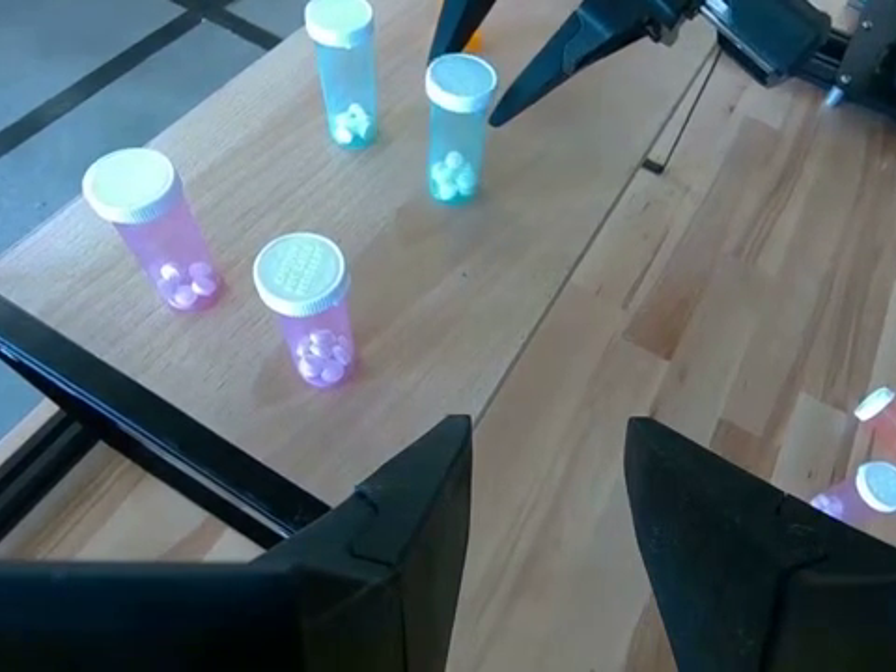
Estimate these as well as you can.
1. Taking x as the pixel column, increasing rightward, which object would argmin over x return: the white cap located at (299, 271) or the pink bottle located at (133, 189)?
The pink bottle.
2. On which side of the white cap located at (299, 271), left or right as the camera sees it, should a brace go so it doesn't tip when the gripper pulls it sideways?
Right.
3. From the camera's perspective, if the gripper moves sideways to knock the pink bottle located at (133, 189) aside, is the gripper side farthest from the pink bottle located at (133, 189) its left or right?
Right.
